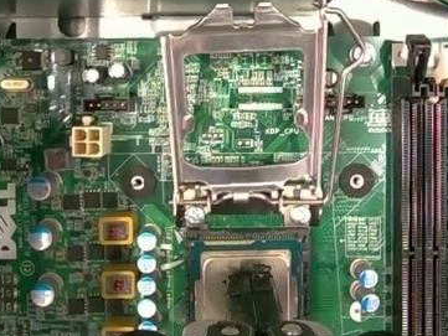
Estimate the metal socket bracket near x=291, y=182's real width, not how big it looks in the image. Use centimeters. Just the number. 5.0
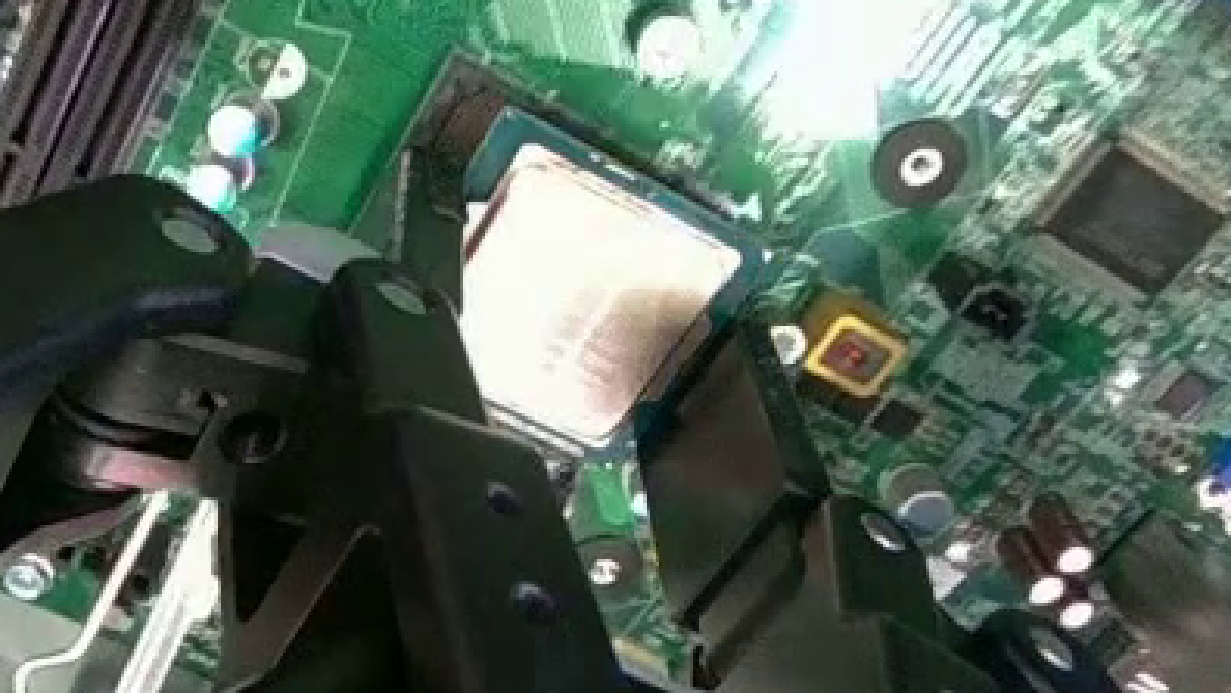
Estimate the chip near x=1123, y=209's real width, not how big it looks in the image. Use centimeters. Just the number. 1.4
